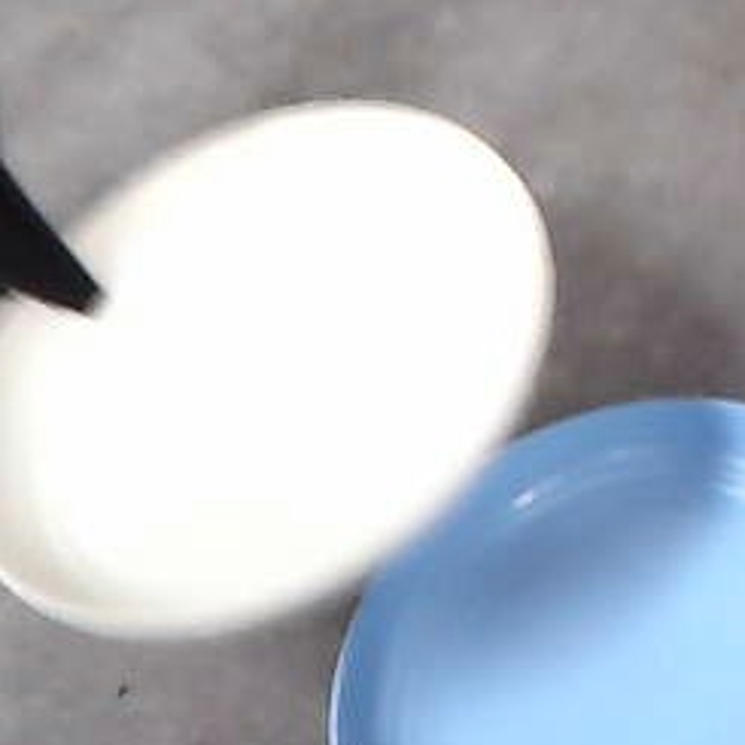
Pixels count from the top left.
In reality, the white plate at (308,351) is 19 centimeters wide.
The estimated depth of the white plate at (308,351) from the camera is 44 centimeters.
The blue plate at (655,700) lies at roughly 42 centimeters from the camera.
